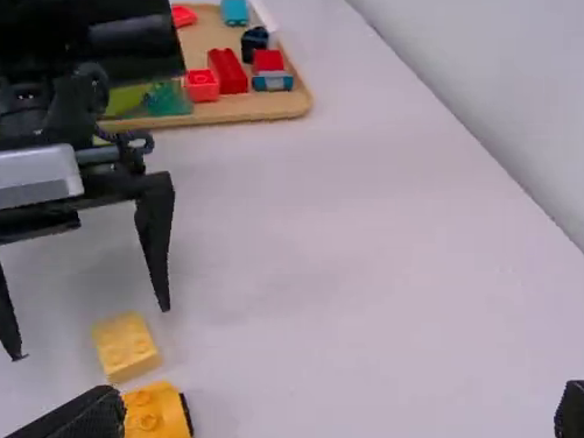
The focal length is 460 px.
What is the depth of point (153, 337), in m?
0.318
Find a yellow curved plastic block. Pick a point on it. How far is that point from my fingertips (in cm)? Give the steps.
Where the fingertips would meet: at (344, 409), depth: about 9.5 cm
Yellow curved plastic block: at (127, 352), depth: about 28.8 cm
Ahead = object depth - fingertip depth = 28.8 - 9.5 = 19.3 cm
Right of the fingertips: about -13.5 cm
Down from the fingertips: about 3.5 cm
Straight-line distance = sqrt(ahead^2 + right^2 + down^2) = sqrt(19.3^2 + (-13.5)^2 + 3.5^2) = 23.8 cm
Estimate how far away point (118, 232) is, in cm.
37.1
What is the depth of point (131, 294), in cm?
33.7
